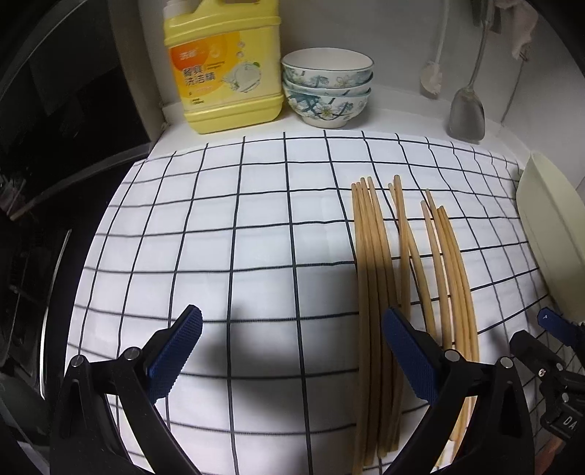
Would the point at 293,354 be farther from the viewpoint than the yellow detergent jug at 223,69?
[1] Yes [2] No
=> [2] No
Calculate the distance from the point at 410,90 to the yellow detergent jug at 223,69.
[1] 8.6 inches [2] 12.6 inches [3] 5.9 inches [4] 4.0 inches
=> [2] 12.6 inches
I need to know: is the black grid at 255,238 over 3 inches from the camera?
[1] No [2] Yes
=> [2] Yes
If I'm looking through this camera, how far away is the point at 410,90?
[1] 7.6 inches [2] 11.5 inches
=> [2] 11.5 inches
